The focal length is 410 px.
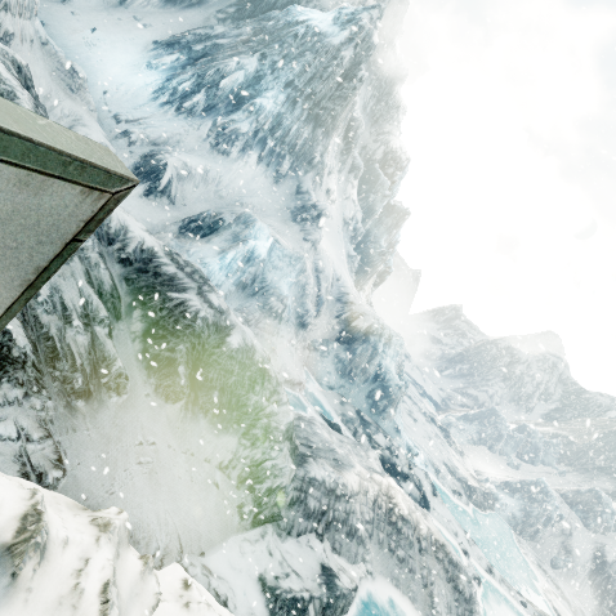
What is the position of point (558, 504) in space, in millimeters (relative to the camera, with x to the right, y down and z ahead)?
(29289, 22974, 44863)

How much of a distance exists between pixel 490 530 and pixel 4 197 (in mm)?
42170

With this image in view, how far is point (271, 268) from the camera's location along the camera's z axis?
2122cm

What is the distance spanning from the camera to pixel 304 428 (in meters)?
16.2

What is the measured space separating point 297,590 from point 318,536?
267 centimetres

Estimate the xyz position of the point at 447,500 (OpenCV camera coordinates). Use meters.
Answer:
(10.54, 14.51, 29.45)

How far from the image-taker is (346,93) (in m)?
29.6

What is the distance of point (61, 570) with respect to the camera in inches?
219

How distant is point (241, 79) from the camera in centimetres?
2613

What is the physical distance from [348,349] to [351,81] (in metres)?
18.5

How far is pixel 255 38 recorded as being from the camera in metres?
27.5

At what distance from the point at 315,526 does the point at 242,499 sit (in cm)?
314

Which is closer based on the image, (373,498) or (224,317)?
(224,317)

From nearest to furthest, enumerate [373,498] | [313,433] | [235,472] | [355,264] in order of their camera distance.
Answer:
[235,472] < [373,498] < [313,433] < [355,264]

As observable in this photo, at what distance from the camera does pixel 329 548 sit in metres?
12.2

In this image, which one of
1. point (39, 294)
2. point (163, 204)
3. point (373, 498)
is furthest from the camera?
point (163, 204)

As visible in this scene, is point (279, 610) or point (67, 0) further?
point (67, 0)

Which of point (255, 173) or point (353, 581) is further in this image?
point (255, 173)

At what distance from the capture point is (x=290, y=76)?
27.2m

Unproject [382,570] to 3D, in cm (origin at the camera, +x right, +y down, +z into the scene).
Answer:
(259, 914, 1364)

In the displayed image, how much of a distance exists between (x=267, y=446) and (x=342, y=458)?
16.2ft

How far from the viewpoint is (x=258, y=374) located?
12.8 meters

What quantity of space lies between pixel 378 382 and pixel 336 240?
12.8 m
